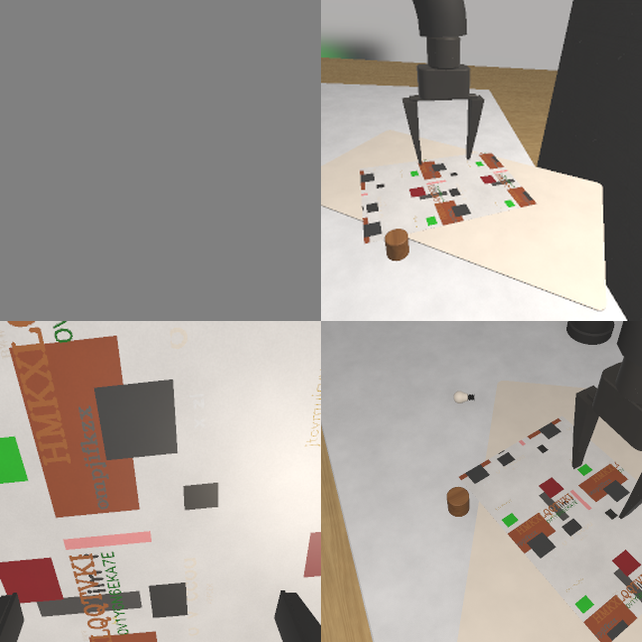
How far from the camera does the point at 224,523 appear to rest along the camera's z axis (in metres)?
0.170

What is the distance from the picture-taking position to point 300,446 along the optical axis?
15.4cm

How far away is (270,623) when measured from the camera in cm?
20.1

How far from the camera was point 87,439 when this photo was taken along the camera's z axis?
0.486ft

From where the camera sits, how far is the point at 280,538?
0.175m

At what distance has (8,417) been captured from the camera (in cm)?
14.3

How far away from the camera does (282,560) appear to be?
0.594ft

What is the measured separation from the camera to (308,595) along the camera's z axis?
7.59 inches
